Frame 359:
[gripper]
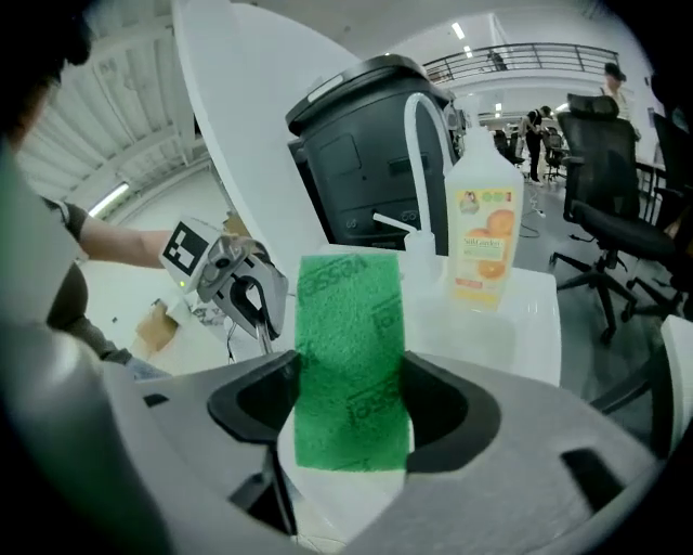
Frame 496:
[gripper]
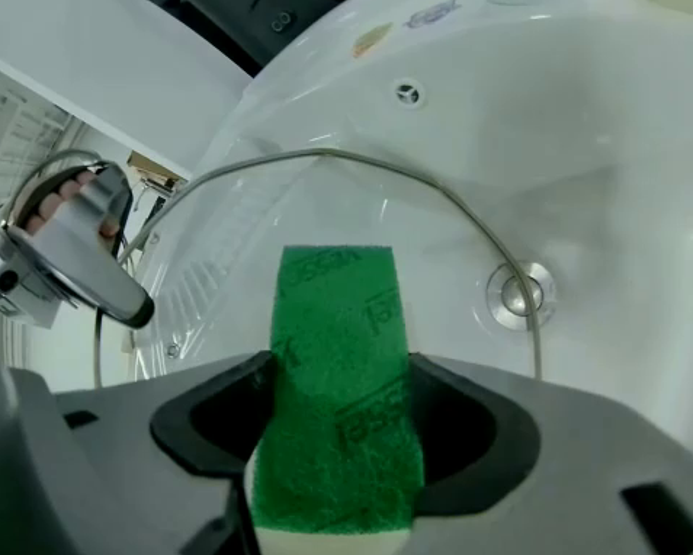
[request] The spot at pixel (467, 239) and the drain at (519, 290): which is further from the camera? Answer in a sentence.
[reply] Between the spot at pixel (467, 239) and the drain at (519, 290), the object deeper in the scene is the spot at pixel (467, 239).
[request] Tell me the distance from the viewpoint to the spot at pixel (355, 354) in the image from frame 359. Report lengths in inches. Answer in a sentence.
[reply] The estimated depth of the spot at pixel (355, 354) in the image from frame 359 from the camera is 3.5 inches.
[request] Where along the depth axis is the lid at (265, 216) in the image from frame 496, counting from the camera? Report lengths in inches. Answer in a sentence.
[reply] The scene depth at the lid at (265, 216) in the image from frame 496 is 9.3 inches.
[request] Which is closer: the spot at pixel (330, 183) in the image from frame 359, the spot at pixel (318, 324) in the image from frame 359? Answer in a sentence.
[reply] Checking the spot at pixel (330, 183) in the image from frame 359 against the spot at pixel (318, 324) in the image from frame 359, the one with less depth is the spot at pixel (318, 324) in the image from frame 359.
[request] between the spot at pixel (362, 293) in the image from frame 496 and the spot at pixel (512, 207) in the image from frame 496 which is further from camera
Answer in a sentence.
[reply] Comparing the spot at pixel (362, 293) in the image from frame 496 with the spot at pixel (512, 207) in the image from frame 496, the object at greater depth is the spot at pixel (512, 207) in the image from frame 496.
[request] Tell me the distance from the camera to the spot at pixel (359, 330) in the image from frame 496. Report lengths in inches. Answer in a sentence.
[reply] Seen from the camera, the spot at pixel (359, 330) in the image from frame 496 lies at a depth of 3.9 inches.
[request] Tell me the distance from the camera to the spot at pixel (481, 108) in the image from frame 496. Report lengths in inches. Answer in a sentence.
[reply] Looking through the camera, the spot at pixel (481, 108) in the image from frame 496 is about 4.2 inches away.
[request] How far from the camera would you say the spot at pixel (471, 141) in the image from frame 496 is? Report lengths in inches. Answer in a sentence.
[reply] From where the picture was taken, the spot at pixel (471, 141) in the image from frame 496 is about 5.3 inches away.
